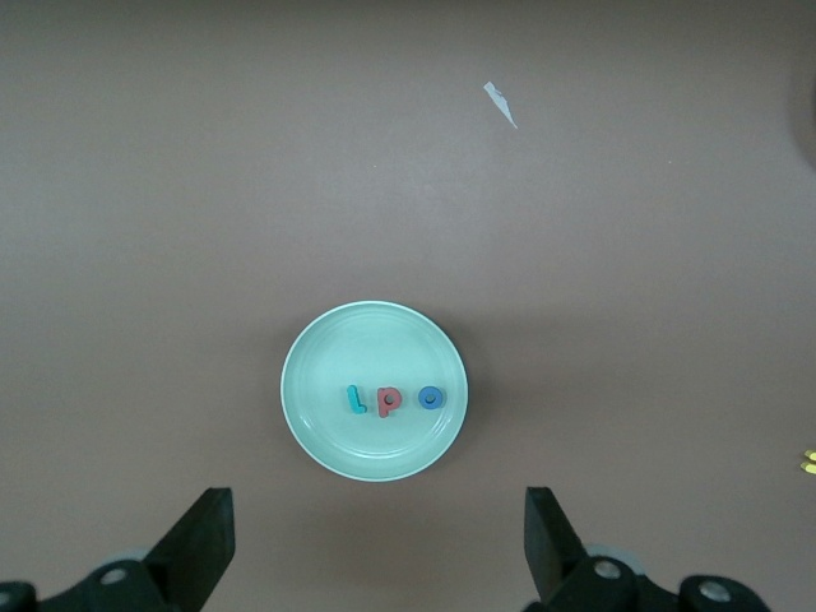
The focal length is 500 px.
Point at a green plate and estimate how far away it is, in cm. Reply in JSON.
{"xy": [366, 344], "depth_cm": 53.4}
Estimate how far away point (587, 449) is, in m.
0.546
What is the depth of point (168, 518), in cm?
57.7
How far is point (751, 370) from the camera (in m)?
0.527
